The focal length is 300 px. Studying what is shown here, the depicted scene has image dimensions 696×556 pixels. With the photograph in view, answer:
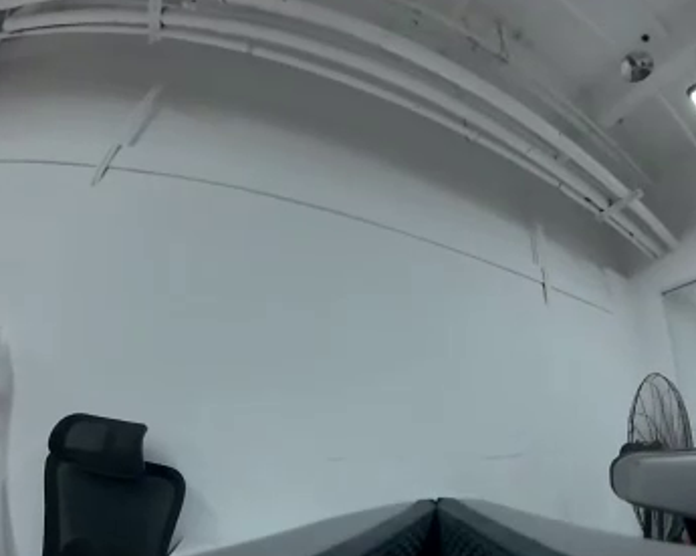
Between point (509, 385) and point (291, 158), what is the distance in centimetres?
164.5

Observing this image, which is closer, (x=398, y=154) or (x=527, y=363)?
(x=527, y=363)

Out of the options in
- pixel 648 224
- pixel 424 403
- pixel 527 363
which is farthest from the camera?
pixel 648 224

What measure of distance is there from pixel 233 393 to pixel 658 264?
3.443 meters

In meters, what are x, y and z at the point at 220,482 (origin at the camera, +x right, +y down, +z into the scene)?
(-0.479, 0.662, 0.906)

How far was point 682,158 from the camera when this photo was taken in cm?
193.7

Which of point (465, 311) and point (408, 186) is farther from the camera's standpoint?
point (408, 186)

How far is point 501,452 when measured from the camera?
1.143 meters

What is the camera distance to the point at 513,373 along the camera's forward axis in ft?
4.488

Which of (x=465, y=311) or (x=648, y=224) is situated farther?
(x=648, y=224)

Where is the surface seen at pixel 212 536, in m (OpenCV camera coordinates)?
(-0.526, 0.824, 0.808)

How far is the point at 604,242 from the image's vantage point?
2.337 meters

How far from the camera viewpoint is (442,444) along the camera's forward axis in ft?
3.657

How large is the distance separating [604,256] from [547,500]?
2.305 m

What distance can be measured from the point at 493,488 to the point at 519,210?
191.4 cm

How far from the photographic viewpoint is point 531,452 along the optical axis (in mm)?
1173

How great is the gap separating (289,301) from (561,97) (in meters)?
2.173

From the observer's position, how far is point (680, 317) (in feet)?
5.260

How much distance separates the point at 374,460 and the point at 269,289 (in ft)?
2.628

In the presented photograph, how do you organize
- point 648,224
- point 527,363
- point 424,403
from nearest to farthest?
point 424,403, point 527,363, point 648,224

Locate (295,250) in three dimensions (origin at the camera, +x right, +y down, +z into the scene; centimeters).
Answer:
(-22.8, -12.0, 139.2)

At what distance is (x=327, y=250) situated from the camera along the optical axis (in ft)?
4.693

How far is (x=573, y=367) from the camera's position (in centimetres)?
150.3
